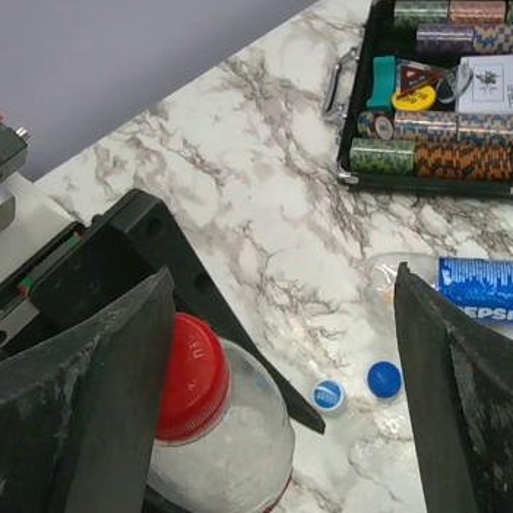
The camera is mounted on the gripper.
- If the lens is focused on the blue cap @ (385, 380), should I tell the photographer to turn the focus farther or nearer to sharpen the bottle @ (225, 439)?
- Nearer
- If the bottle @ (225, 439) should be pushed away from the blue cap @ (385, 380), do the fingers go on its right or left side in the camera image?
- Right
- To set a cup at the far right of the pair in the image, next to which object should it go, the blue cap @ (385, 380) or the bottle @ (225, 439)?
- The blue cap
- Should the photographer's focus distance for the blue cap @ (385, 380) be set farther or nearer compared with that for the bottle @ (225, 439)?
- Farther
